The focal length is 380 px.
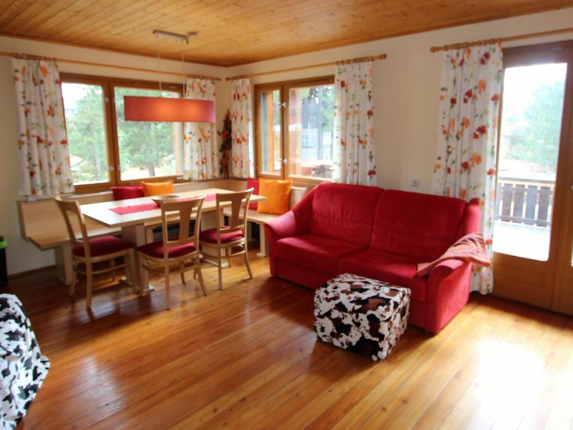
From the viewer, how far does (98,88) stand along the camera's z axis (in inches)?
181

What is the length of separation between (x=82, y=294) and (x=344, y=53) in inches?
153

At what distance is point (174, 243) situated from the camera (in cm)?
351

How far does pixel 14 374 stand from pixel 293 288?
236cm

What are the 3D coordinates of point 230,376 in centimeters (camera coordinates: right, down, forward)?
(-36, 105, 254)

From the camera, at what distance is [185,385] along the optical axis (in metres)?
2.47

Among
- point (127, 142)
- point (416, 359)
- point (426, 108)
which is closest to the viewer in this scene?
point (416, 359)

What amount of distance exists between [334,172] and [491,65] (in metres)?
1.96

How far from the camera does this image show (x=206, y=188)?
18.5 ft

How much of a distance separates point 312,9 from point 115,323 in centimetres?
312

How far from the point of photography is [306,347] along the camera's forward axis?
2.85m

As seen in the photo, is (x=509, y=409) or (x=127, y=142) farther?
(x=127, y=142)

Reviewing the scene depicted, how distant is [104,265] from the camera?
4443mm

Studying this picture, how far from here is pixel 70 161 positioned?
446 cm

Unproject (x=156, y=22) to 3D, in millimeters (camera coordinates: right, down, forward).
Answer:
(-1208, -1795, 3429)

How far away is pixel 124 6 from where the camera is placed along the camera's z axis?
117 inches

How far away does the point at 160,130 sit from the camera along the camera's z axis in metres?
5.25

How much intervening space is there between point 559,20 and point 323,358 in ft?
10.7

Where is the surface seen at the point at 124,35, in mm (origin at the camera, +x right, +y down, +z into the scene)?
(-1702, -1899, 3896)

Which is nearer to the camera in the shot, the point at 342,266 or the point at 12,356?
the point at 12,356

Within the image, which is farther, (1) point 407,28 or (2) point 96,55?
(2) point 96,55

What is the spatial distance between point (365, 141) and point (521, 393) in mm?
2707

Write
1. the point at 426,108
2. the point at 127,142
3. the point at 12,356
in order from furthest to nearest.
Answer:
the point at 127,142
the point at 426,108
the point at 12,356
